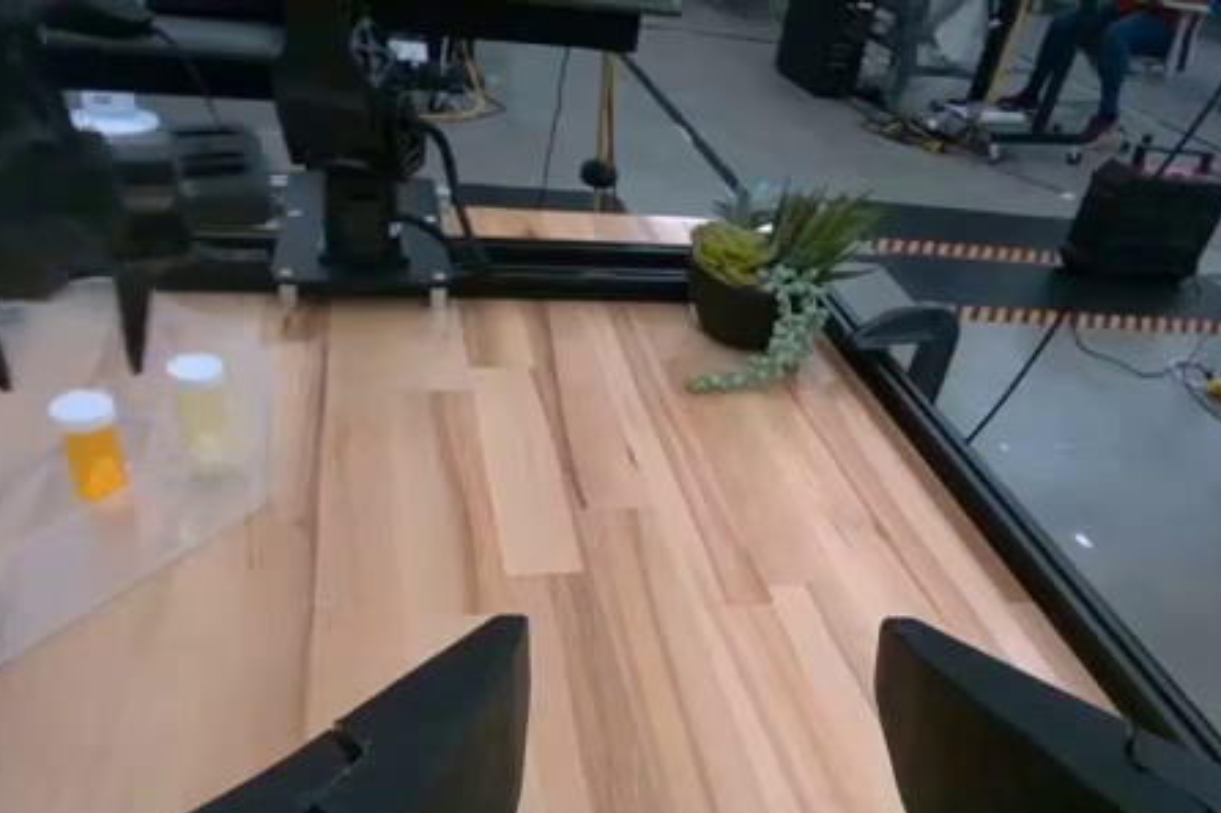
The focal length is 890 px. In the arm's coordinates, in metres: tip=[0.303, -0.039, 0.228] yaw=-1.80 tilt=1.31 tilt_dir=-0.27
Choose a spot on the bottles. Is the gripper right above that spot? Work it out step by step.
Bottles: at (86, 442)
Going straight down, the gripper lands: below the picture
Offset right in the picture ≈ -0.250 m
Offset up in the picture ≈ 0.278 m
Picture right, in the arm's axes = (cos(yaw), sin(yaw)) = (cos(-1.80), sin(-1.80)) = (-0.227, -0.974)
Picture up, in the arm's axes = (-sin(yaw), cos(yaw)) = (0.974, -0.227)
Move = offset right · picture right + offset up · picture up = -0.250 · (-0.227, -0.974) + 0.278 · (0.974, -0.227) = (0.328, 0.180) m
Goal = tip + move = (0.303, -0.039) + (0.328, 0.180) = (0.631, 0.141) m
Length of the move = √(0.328² + 0.180²) = 0.374 m
Lined up (within 0.02 m)? 0.374 ≥ 0.02, so no
